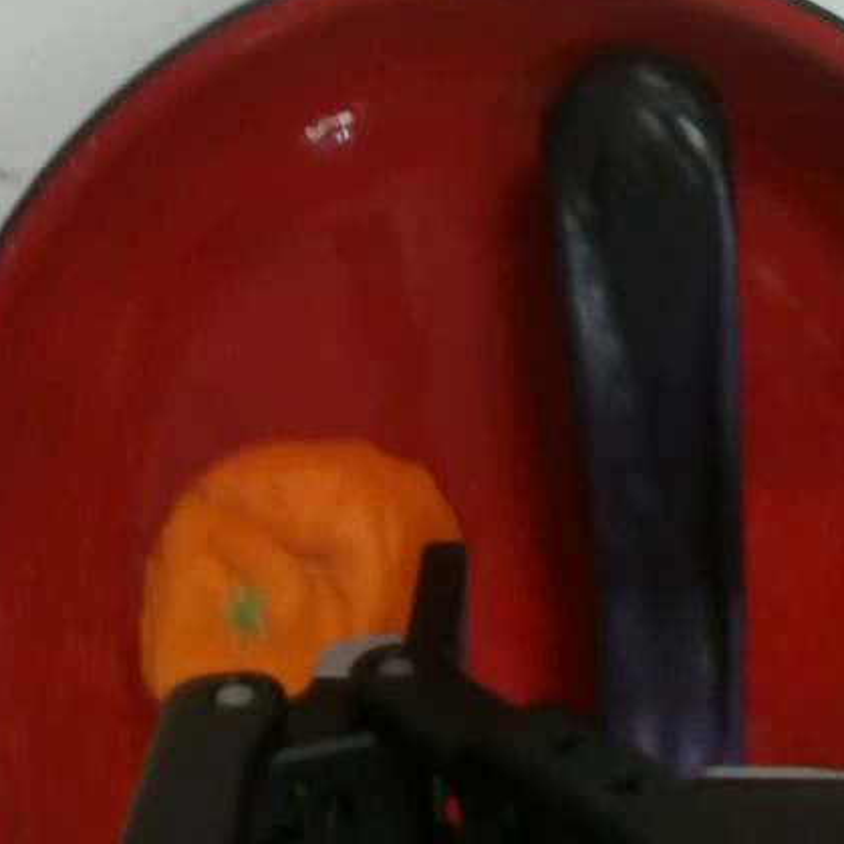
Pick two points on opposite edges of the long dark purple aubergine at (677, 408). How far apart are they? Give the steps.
Actual size ≈ 3.3 cm
Edge pixels: (579, 418), (739, 402)
Size in the image = sqrt((739 - 579)^2 + (418 - 402)^2) = 161 px
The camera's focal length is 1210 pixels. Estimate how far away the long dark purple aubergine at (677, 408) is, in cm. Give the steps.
Distance from the camera = focal length * actual size / size in the image = 1210 * 3.3 / 161 = 24.8 cm
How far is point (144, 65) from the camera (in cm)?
29.7
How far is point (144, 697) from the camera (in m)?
0.273
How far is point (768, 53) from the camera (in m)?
0.256
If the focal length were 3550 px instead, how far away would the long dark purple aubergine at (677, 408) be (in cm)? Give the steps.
Distance from the camera = focal length * actual size / size in the image = 3550 * 3.3 / 161 = 72.8 cm
